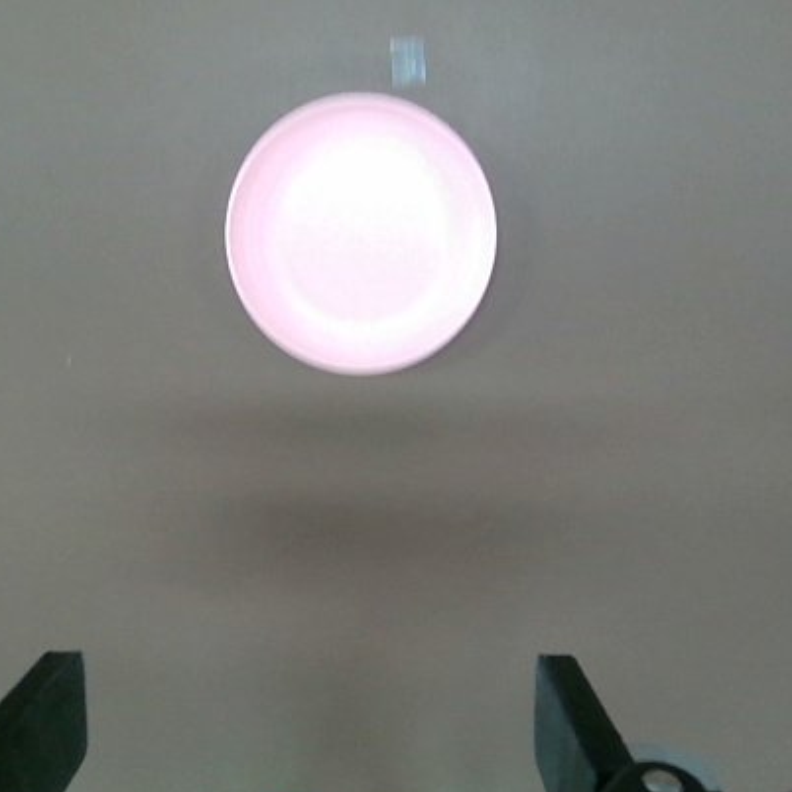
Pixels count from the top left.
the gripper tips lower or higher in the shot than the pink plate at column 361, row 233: Lower
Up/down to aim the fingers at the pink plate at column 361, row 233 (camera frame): Up
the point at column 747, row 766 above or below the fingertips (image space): Below
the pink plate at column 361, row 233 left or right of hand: Right
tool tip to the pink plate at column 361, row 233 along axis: 16.8 inches
